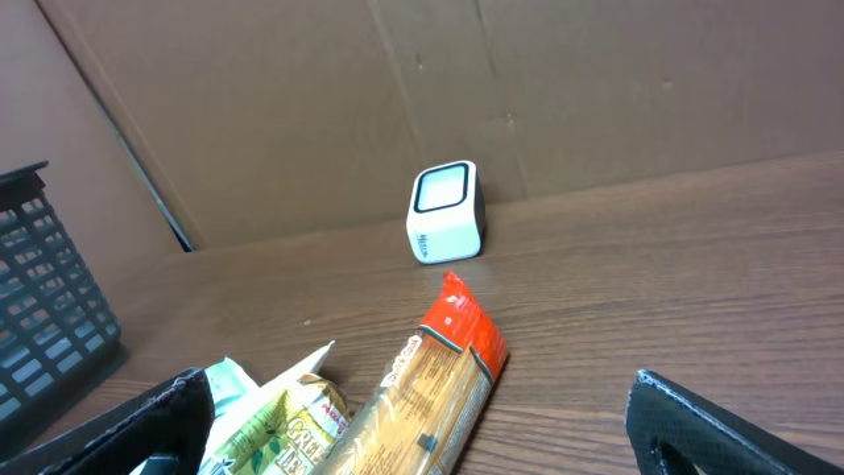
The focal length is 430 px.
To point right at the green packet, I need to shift 107 mm to the left and 190 mm down.
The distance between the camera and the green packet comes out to 310 mm.
